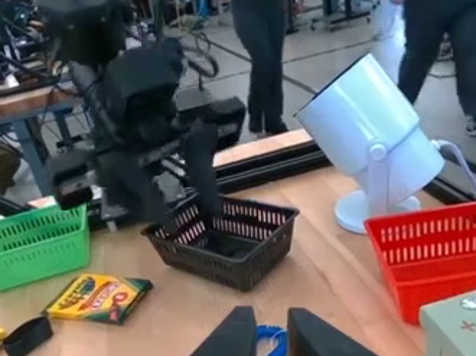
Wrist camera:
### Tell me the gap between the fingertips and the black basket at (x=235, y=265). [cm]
The separation between the fingertips and the black basket measures 36.4 cm.

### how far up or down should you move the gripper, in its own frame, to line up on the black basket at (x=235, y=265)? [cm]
The gripper's vertical error to the black basket at (x=235, y=265), expressed in its own frame, is 12.7 cm down.

